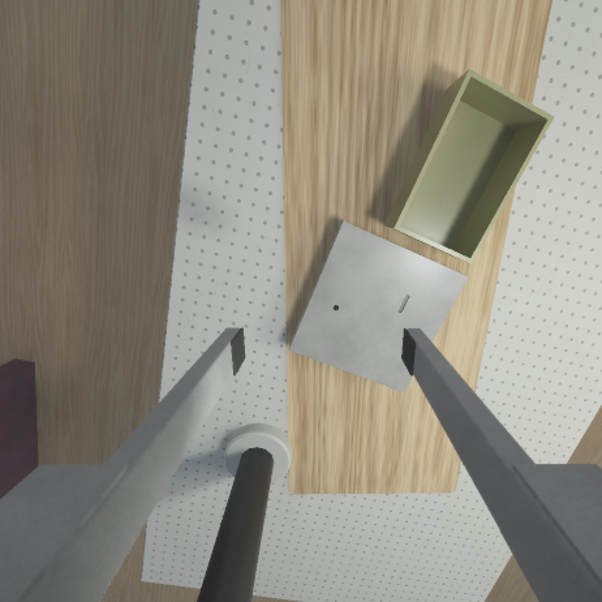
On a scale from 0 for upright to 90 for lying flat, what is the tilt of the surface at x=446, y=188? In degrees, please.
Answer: 90°.
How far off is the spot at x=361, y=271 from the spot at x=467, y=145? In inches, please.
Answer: 6.6 in.
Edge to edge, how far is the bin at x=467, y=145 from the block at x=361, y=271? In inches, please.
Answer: 0.5 in.
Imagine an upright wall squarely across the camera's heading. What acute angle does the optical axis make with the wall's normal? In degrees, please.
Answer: 74°.
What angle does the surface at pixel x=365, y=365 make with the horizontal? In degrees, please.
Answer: 0°.
